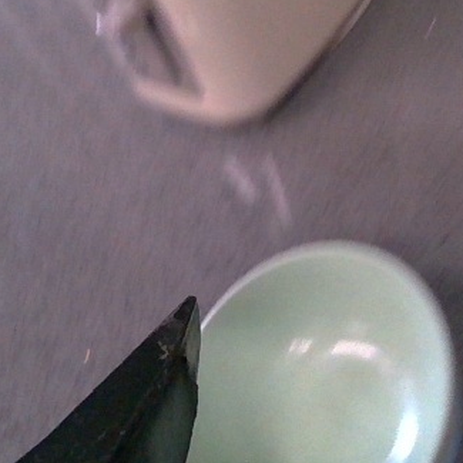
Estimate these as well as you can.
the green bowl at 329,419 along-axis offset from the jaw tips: 12.3 centimetres
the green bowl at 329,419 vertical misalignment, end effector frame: down by 19.0 centimetres
